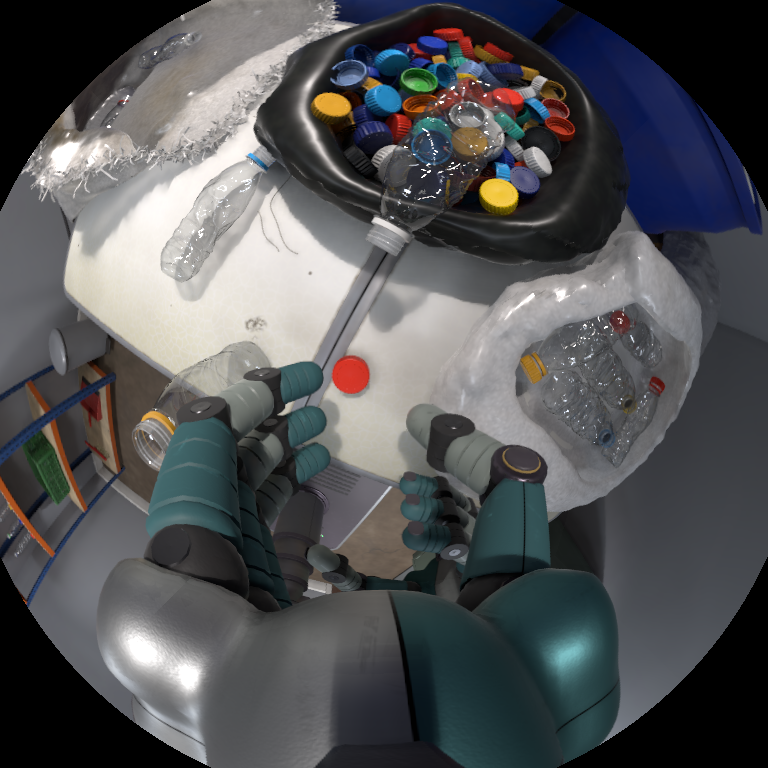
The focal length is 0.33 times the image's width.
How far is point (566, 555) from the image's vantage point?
32.53 inches

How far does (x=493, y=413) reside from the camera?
257 mm

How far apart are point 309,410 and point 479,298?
0.693 ft

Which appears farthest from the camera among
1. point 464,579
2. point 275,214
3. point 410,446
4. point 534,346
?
point 410,446

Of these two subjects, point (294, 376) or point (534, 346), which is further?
point (534, 346)

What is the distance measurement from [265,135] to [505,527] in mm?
316

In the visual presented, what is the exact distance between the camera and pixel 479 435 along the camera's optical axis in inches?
5.93

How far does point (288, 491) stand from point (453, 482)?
235 millimetres

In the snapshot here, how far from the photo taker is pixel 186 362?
0.850ft

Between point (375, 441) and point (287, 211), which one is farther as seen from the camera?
point (375, 441)

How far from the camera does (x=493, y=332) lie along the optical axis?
0.211 metres

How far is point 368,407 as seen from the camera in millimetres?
298

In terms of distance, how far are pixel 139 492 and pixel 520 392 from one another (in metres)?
2.593

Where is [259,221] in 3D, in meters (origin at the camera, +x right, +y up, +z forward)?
(-0.133, 0.173, 0.209)

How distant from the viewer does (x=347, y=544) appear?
1.468m

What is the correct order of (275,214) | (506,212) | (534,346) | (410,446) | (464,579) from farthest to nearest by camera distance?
(410,446)
(534,346)
(275,214)
(506,212)
(464,579)

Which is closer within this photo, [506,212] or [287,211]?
[506,212]

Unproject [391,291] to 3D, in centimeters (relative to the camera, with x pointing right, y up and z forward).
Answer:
(0.8, 9.5, 25.0)

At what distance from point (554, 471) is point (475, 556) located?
0.981ft

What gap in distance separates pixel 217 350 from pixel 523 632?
0.337 metres

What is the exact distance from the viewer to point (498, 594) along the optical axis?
46mm

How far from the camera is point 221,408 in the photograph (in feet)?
0.332

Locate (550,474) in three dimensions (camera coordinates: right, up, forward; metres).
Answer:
(0.237, -0.129, 0.291)
